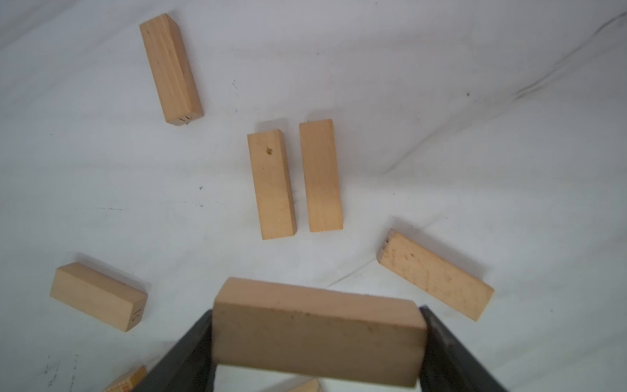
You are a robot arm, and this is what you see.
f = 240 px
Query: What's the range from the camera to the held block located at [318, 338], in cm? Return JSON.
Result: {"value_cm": 8.5}
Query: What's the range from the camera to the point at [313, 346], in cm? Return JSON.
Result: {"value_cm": 8.6}
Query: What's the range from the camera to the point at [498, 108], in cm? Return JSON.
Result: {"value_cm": 16.9}
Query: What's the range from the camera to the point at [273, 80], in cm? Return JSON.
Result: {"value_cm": 18.7}
